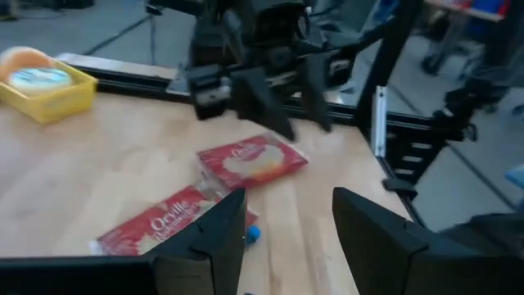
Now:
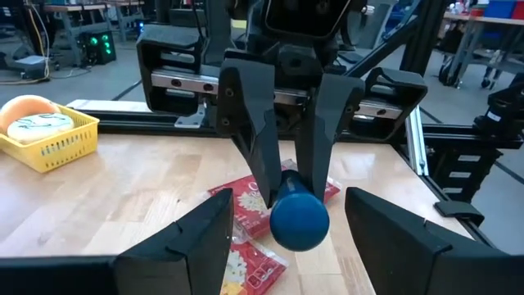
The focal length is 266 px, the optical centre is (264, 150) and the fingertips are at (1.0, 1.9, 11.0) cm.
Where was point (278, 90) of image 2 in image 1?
[272, 78]
